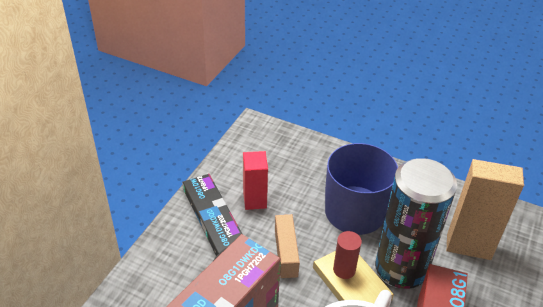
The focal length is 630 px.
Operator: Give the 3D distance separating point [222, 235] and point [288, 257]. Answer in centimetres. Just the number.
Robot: 8
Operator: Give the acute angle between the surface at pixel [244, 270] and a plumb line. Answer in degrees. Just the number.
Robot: 90
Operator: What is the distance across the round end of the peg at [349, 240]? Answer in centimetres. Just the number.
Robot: 2
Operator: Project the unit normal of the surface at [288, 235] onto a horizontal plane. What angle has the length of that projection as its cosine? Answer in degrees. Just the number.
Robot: 90
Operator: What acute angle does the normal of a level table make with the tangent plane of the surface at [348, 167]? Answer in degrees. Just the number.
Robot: 2
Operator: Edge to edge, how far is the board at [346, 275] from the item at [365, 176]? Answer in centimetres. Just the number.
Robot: 2
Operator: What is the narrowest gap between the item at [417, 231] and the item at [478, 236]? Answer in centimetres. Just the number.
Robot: 3
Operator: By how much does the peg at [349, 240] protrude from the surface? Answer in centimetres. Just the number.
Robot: 5
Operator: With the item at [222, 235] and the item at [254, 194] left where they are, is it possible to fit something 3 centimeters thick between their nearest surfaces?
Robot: No.
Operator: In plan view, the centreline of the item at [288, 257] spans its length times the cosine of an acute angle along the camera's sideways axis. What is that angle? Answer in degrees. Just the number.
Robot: 85
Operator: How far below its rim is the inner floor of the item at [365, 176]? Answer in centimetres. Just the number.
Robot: 6
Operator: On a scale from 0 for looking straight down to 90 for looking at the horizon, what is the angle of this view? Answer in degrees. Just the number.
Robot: 46
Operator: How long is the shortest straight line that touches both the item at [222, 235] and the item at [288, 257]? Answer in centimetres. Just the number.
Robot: 3
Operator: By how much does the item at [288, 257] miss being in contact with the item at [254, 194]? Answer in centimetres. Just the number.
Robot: 3
